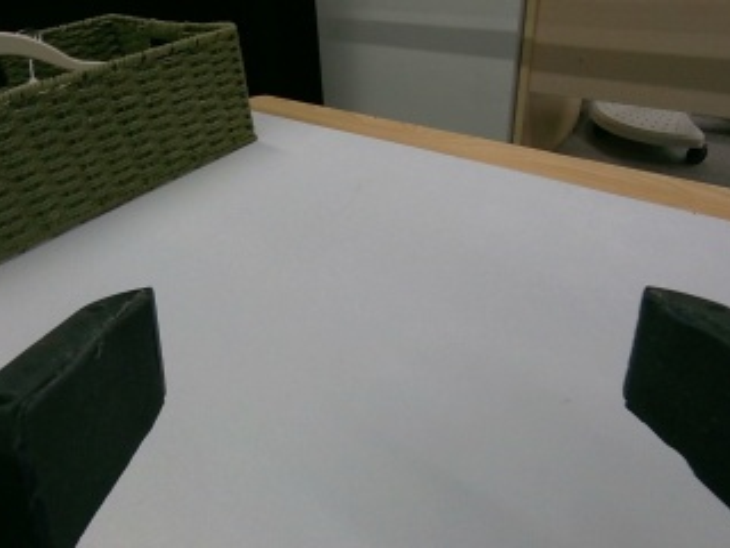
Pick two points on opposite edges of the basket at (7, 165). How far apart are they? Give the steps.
True size ≈ 12.0 cm
Opposite edges: (8, 86), (75, 225)
Size in the image = √((75 - 8)² + (225 - 86)²) = 154 px
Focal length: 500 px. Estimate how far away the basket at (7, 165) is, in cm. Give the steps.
Distance from the camera = focal length × true size / size in the image = 500 × 12.0 / 154 = 39.0 cm
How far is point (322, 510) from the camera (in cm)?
21.7
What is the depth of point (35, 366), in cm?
6.4
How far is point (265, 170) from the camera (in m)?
0.500
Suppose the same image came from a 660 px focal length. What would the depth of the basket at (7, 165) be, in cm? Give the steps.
Distance from the camera = focal length × true size / size in the image = 660 × 12.0 / 154 = 51.4 cm
